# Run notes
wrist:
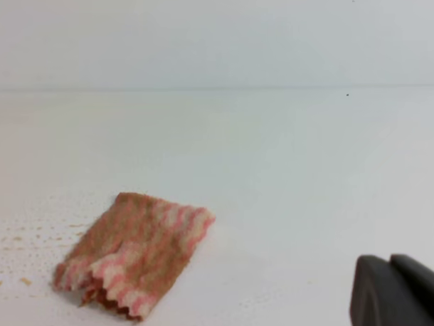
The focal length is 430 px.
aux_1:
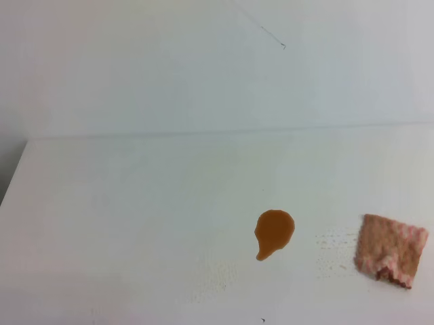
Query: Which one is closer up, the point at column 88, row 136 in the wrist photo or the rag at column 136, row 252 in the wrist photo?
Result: The rag at column 136, row 252 in the wrist photo
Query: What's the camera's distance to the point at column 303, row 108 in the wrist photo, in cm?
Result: 62.8 centimeters
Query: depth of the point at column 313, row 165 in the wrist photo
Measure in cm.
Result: 51.0 centimeters
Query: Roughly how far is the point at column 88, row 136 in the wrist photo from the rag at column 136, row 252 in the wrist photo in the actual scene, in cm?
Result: 21.7 centimeters
